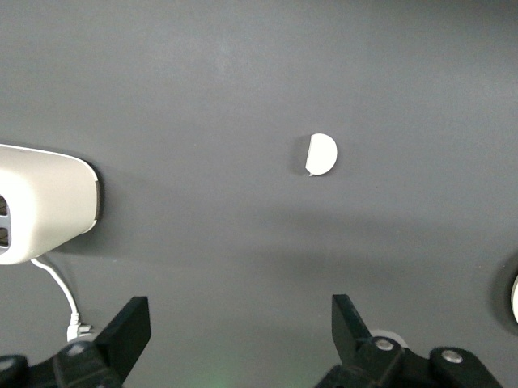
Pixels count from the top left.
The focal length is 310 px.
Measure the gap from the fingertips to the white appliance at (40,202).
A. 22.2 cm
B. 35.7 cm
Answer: B. 35.7 cm
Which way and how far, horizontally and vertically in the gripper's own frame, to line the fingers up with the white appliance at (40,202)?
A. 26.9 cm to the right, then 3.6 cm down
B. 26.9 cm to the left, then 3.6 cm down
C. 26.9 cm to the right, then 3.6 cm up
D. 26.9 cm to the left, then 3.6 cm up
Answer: D. 26.9 cm to the left, then 3.6 cm up
